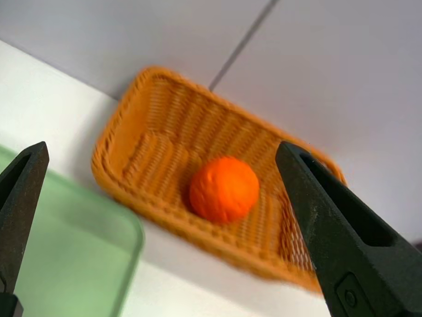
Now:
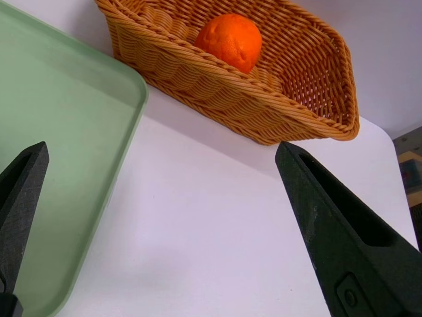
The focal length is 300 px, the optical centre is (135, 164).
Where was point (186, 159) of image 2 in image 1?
[183, 308]
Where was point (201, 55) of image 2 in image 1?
[196, 223]
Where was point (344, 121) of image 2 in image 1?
hidden
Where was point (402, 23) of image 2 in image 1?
[395, 157]
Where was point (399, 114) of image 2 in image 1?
[402, 229]
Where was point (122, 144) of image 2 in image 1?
[117, 300]
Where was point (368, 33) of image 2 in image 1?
[363, 162]
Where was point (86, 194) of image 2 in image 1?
out of view
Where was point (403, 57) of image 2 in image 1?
[400, 183]
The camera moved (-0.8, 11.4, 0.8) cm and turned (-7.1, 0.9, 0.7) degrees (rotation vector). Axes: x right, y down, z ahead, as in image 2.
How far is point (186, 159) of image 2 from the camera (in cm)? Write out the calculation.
Match in image 1: (183, 308)
Lens distortion: small
With the camera's turn undone = (183, 308) rotated by (7.1, -0.9, -0.7) degrees = (177, 264)
Disparity in y = 264 - 159 = 105 px
Pixels from centre = 264 - 164 = 100 px
Depth = (focal length * move down - pixels from centre * move ahead) / disparity = (300 * 11.4 - 100 * 0.8) / 105 = (3420 - 80) / 105 = 3340 / 105 = 31.8 cm
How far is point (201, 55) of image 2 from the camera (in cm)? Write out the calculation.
Match in image 1: (196, 223)
Lens distortion: small
With the camera's turn undone = (196, 223) rotated by (7.1, -0.9, -0.7) degrees = (191, 184)
Disparity in y = 184 - 55 = 129 px
Pixels from centre = 184 - 164 = 20 px
Depth = (focal length * move down - pixels from centre * move ahead) / disparity = (300 * 11.4 - 20 * 0.8) / 129 = (3420 - 16) / 129 = 3404 / 129 = 26.4 cm
